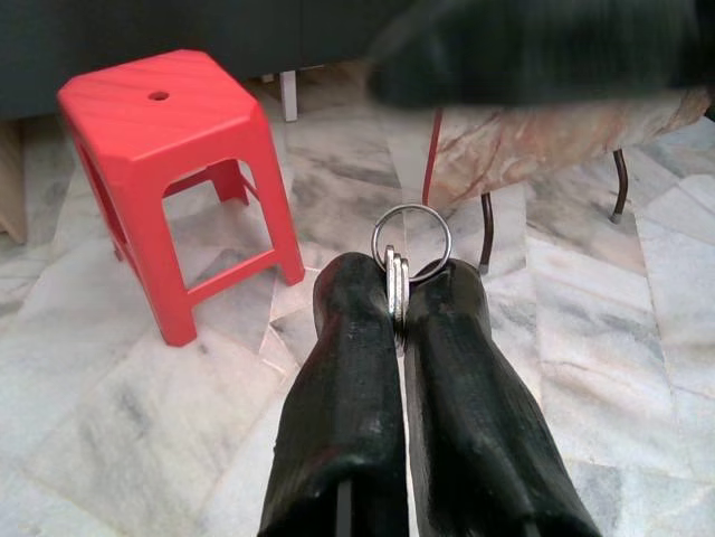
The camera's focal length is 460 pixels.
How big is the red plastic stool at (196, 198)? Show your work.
True span ≈ 45.3 cm
Endpoints: (143, 59), (229, 285)
Apparent span = √((229 − 143)² + (285 − 59)²) = 242 px
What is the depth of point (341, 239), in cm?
119.2
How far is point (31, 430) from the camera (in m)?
0.86
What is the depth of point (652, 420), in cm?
93.7
